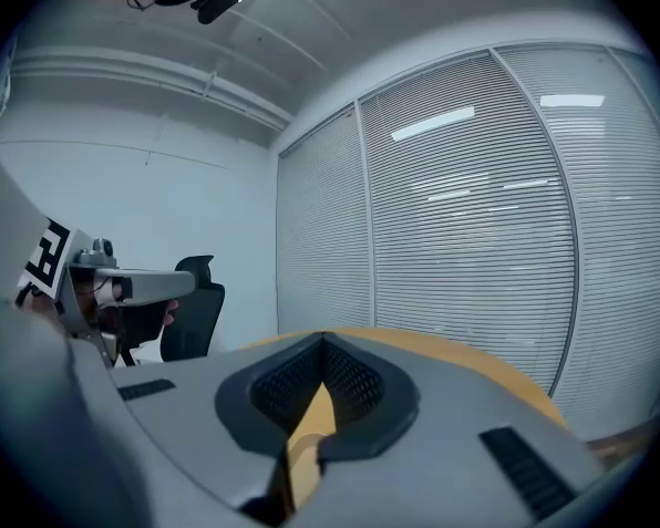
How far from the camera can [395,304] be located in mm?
905

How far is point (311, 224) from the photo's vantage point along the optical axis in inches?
53.06

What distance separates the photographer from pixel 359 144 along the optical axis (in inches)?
39.85

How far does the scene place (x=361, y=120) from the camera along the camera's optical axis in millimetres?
969

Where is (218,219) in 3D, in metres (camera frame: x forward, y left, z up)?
(1.419, 1.085, 0.421)

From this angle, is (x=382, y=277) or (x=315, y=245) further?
(x=315, y=245)

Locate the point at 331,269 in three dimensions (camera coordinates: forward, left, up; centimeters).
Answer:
(121.8, -1.2, -4.1)

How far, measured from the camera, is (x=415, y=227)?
81.6 cm

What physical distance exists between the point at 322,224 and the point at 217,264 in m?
1.059

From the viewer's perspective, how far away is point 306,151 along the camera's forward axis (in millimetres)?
1388

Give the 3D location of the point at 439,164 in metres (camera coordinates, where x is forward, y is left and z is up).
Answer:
(0.698, -0.573, 0.514)

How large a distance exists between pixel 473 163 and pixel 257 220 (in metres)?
1.866

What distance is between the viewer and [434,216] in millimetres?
747

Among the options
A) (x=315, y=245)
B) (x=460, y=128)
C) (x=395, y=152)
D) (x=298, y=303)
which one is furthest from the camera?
(x=298, y=303)

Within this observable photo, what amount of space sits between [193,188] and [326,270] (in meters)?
1.482

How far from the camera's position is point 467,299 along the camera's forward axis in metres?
0.660

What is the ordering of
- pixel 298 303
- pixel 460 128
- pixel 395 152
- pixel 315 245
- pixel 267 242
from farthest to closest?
1. pixel 267 242
2. pixel 298 303
3. pixel 315 245
4. pixel 395 152
5. pixel 460 128

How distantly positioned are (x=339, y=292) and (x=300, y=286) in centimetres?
43.3

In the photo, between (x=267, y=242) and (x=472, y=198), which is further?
(x=267, y=242)

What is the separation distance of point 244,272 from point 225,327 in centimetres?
56.0

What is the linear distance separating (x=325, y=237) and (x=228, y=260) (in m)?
0.985

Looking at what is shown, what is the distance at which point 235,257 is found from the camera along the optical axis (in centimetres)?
152.2

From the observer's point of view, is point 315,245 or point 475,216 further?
point 315,245
